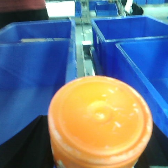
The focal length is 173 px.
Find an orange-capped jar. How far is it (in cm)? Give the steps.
Position in the image: (100, 115)
Endpoints: (48, 121), (152, 121)
Apparent size = 152 - 48 = 104 px
Real size: about 4.9 cm
Distance = focal length * real size / apparent size = 173 * 4.9 / 104 = 8.2 cm
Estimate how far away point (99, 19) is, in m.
0.908
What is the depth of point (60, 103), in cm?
8.5
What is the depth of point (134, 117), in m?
0.082
